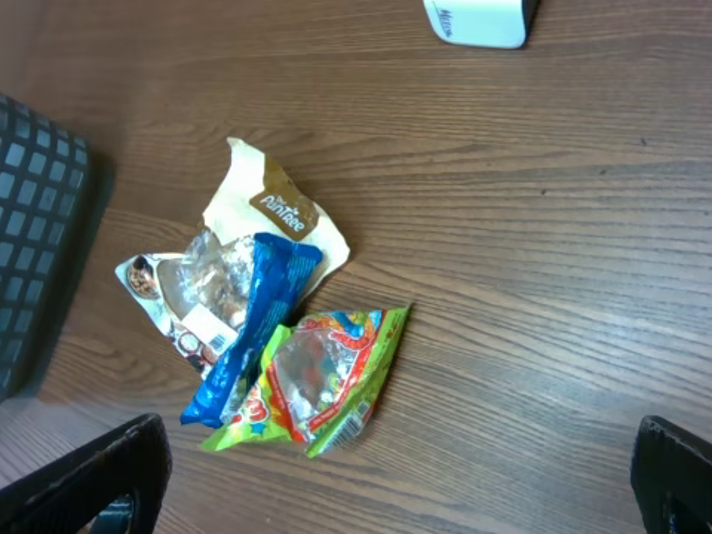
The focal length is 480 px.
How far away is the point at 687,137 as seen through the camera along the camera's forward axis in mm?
327

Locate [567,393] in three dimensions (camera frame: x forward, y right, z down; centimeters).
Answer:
(33.4, 15.2, 9.1)

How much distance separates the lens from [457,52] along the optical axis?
44.0 centimetres

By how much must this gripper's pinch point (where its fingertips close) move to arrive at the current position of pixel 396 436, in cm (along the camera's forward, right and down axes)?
(29.8, 2.6, 10.4)

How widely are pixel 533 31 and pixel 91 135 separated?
24.33 inches

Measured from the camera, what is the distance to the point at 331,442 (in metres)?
0.374

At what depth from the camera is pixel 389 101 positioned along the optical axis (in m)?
0.467

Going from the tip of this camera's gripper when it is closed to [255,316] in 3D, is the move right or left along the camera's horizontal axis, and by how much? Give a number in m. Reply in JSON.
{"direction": "left", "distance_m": 0.099}

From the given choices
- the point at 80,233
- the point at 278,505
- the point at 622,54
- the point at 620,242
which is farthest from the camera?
the point at 80,233

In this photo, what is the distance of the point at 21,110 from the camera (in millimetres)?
562

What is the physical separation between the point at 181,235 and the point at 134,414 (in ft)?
0.676

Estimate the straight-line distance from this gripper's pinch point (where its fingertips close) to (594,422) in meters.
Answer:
0.286

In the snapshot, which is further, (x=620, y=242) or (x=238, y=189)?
(x=238, y=189)

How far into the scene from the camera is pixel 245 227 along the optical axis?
468 mm

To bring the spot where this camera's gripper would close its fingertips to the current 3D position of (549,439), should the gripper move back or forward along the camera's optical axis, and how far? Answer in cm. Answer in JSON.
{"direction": "forward", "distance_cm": 23.9}

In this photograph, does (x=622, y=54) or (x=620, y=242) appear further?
(x=622, y=54)

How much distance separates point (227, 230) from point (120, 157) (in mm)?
293

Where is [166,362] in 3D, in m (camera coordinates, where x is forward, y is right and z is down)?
(0.543, -0.204, 0.104)

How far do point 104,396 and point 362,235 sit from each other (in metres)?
0.372

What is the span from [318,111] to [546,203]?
26.3 centimetres

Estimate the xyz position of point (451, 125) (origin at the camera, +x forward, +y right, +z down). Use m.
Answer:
(0.427, 0.087, -0.128)

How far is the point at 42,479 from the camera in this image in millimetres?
71

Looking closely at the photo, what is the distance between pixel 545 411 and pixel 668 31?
1.003 feet

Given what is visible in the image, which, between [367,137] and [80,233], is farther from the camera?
[80,233]

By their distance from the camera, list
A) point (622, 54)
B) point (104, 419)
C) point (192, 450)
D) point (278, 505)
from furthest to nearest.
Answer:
point (104, 419) > point (192, 450) > point (278, 505) > point (622, 54)

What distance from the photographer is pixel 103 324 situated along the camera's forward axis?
613 mm

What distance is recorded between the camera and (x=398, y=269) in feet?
1.388
